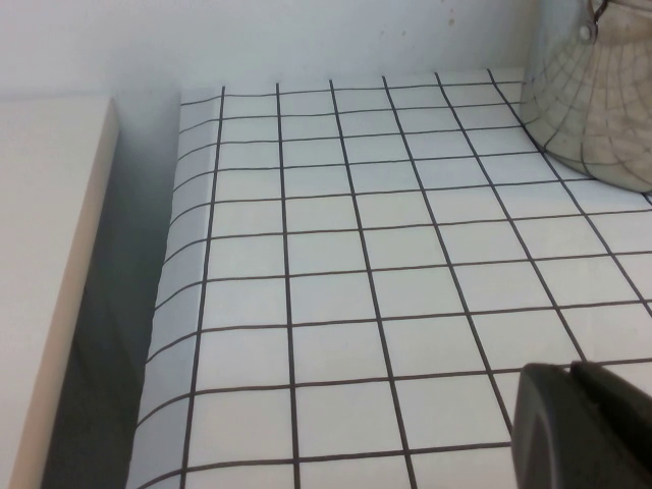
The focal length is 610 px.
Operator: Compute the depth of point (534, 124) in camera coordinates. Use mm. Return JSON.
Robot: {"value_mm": 488}
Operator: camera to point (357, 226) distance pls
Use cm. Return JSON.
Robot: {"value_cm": 41.3}
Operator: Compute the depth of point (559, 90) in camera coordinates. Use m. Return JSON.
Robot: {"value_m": 0.448}
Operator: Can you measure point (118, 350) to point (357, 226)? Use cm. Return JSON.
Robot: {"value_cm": 47.0}
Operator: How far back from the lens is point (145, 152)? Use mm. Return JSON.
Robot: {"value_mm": 628}
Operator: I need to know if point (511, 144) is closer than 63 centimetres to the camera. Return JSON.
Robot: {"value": true}
